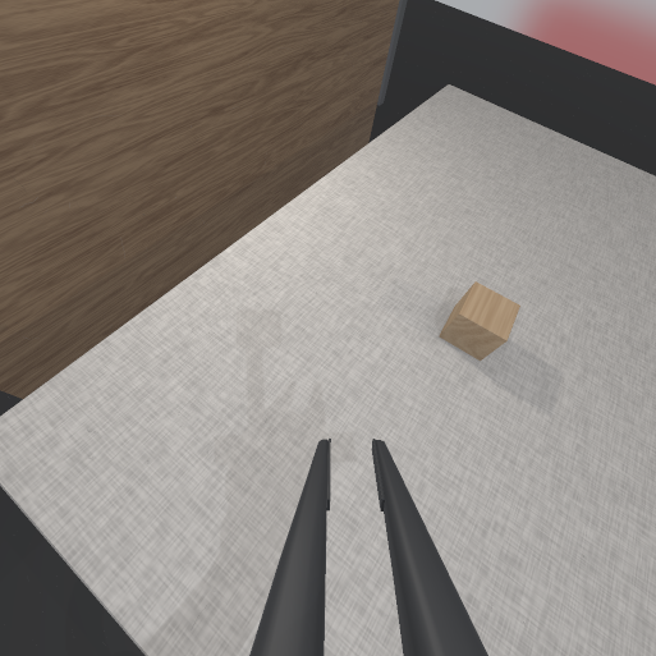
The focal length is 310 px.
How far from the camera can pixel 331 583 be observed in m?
0.261

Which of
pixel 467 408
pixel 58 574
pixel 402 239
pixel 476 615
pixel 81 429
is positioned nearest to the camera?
pixel 476 615

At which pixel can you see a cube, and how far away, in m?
(480,321), 0.336 m

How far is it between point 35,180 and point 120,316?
0.891ft

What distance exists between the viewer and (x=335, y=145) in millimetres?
842

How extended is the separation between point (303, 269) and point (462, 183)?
14.09 inches

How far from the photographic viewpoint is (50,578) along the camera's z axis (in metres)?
0.796

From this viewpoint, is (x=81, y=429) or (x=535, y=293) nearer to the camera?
(x=81, y=429)

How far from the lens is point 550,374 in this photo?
379 millimetres

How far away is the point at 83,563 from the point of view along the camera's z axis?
9.94 inches

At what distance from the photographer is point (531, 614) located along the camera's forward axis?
26.4cm

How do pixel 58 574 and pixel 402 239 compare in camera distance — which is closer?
pixel 402 239

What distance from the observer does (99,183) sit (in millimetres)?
421

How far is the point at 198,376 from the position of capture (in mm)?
333

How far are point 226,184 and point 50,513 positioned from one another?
1.825 ft

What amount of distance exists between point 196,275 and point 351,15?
641mm

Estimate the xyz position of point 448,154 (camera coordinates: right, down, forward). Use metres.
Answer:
(0.236, -0.342, 0.594)

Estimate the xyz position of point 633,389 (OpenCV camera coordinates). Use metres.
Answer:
(0.382, 0.076, 0.380)
